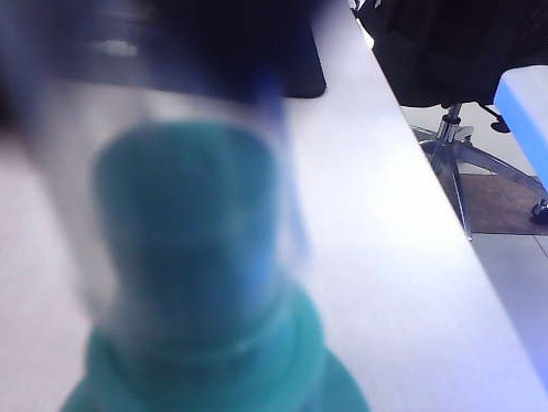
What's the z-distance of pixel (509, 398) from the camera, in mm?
around 154 millimetres
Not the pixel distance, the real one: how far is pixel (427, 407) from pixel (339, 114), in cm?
around 18.1 centimetres
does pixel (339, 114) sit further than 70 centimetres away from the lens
no
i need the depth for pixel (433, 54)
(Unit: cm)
around 107.4 centimetres
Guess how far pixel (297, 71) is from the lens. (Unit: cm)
around 32.5 centimetres
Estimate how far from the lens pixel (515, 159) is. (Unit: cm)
around 153.6 centimetres
